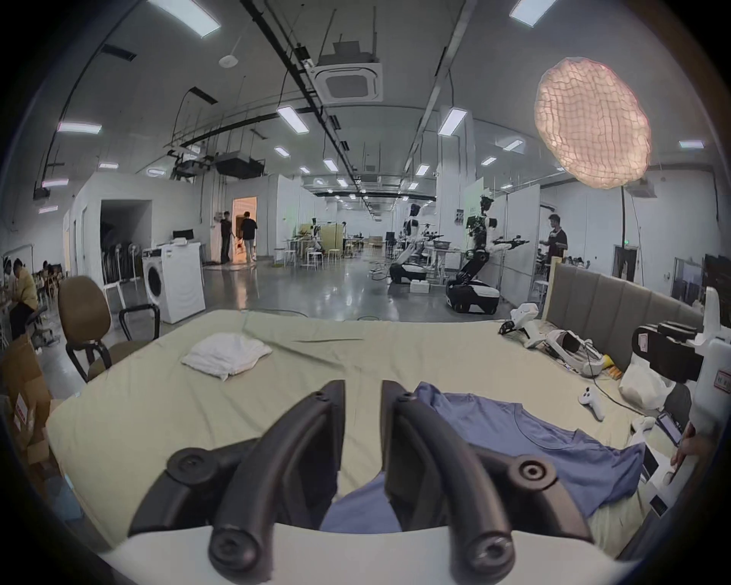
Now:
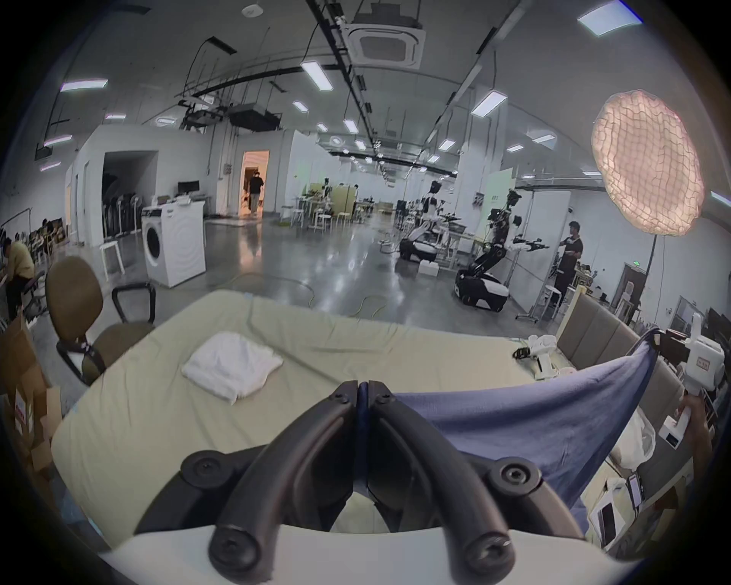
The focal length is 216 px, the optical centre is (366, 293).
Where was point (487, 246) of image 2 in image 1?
[470, 254]
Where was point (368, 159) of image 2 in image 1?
[352, 196]
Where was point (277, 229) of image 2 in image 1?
[272, 270]
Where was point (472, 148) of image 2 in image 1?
[446, 168]
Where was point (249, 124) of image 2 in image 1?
[235, 172]
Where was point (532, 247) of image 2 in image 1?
[513, 244]
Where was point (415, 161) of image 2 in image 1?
[396, 192]
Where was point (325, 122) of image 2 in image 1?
[306, 165]
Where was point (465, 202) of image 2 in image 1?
[447, 221]
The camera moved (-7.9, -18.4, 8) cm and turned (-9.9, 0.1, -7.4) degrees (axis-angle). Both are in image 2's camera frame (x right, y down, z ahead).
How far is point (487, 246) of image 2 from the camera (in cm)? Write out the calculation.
Same point in image 1: (470, 254)
Lens distortion: too large to triangulate
Depth by eye ≈ 243.3 cm
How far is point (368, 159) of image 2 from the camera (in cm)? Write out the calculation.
Same point in image 1: (352, 196)
Lens distortion: too large to triangulate
Depth by eye ≈ 603.8 cm
